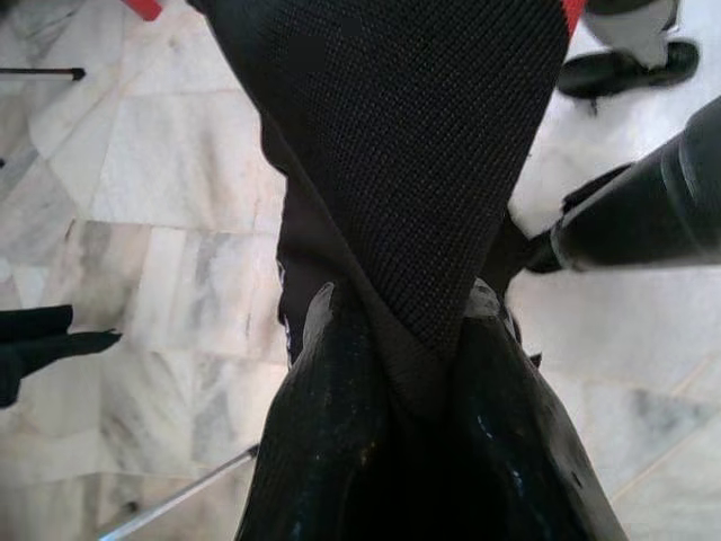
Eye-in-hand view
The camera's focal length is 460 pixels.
* **depth to the point at (406, 347):** 2.4in
* **true distance the point at (610, 446) to the point at (406, 347):** 32.5in
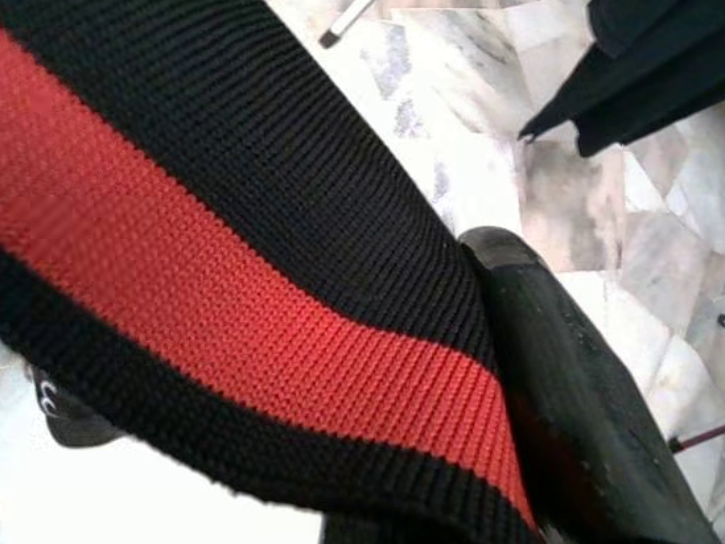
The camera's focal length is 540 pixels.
* **depth to the point at (612, 73):** 31.5in
* **true distance the point at (612, 73) to the point at (683, 301):** 25.7in
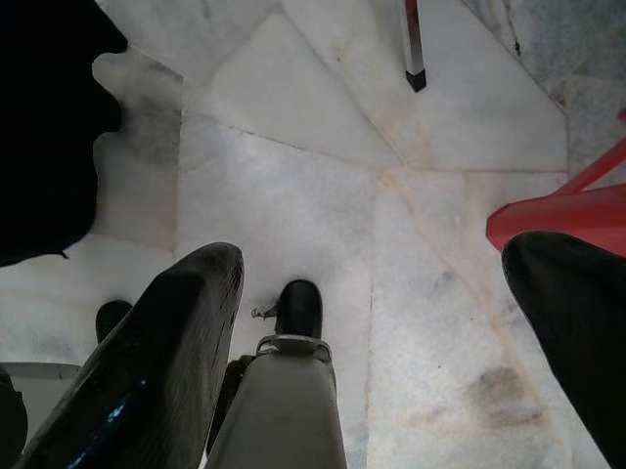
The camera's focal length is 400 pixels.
* **depth to the point at (482, 171):** 24.5in
* **true distance the point at (482, 171) to the point at (514, 245):** 22.7in
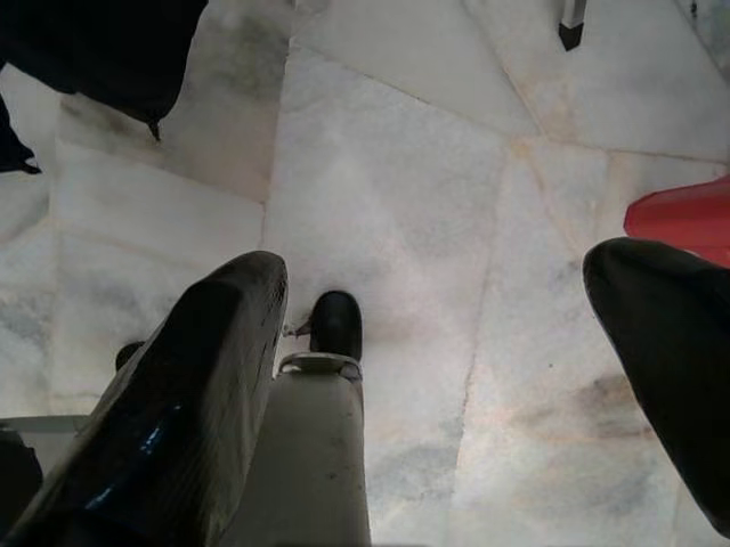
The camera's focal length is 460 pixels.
* **depth to the point at (350, 331):** 23.8in
* **true distance the point at (494, 439) to the point at (115, 308):** 21.9in
